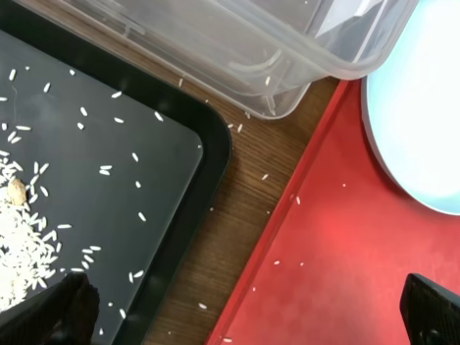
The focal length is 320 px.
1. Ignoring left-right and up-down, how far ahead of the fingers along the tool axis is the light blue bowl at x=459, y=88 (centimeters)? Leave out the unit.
20.2
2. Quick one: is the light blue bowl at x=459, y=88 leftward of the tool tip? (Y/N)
N
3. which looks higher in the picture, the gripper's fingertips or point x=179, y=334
the gripper's fingertips
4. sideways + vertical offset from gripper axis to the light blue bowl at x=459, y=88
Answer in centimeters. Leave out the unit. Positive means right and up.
17.8, 2.3
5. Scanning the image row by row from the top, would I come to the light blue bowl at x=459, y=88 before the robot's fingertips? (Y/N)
Y
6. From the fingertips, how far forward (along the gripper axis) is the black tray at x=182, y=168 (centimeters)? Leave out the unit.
12.0
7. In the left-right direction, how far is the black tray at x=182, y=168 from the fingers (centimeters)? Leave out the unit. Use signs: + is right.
-4.3
